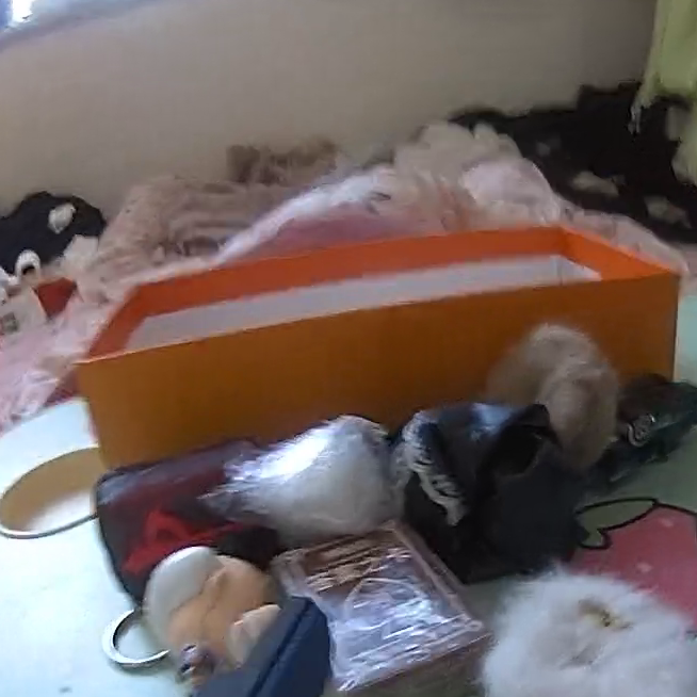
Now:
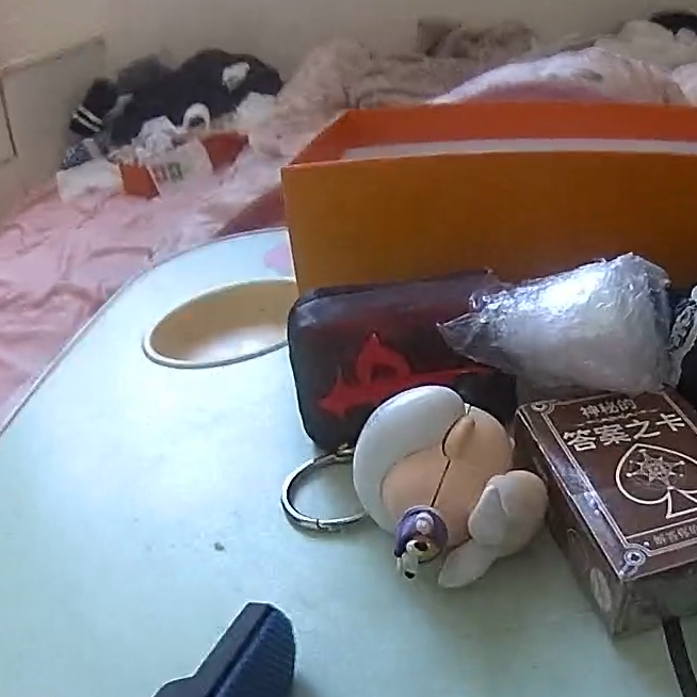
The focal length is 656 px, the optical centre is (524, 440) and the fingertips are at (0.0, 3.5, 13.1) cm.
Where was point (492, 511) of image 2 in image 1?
[241, 641]
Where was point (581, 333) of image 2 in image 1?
[307, 493]
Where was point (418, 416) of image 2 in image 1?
[186, 571]
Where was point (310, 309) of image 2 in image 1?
[110, 487]
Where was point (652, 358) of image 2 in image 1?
[373, 501]
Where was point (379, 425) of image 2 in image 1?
[159, 581]
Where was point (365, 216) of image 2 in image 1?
[150, 395]
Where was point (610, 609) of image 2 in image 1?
out of view
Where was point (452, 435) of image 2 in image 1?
[209, 585]
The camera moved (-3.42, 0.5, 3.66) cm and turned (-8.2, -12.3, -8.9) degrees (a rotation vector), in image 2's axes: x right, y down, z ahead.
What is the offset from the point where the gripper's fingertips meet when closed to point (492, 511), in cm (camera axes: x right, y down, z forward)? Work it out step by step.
Match in image 1: (241, 641)
Lens distortion: too large to triangulate
Depth ≈ 12.6 cm
Right of the camera = (x - centre x) × depth / focal length = (492 - 524) × 12.6 / 656 = -0.6 cm
Down from the camera = (y - centre y) × depth / focal length = (511 - 440) × 12.6 / 656 = 1.4 cm
From the fingertips = (right, down, depth) - fingertips = (-0.6, 1.4, 12.6) - (0.0, 3.5, 13.1) = (-0.6, -2.1, -0.5) cm
Would the fingertips close on that exact spot? no
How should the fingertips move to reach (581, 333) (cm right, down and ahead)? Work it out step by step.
Match in image 1: (307, 493)
Lens distortion: too large to triangulate
Depth ≈ 15.1 cm
Right of the camera = (x - centre x) × depth / focal length = (581 - 524) × 15.1 / 656 = 1.3 cm
Down from the camera = (y - centre y) × depth / focal length = (333 - 440) × 15.1 / 656 = -2.5 cm
From the fingertips = (right, down, depth) - fingertips = (1.3, -2.5, 15.1) - (0.0, 3.5, 13.1) = (1.3, -6.0, 2.0) cm
Would the fingertips close on that exact spot? no
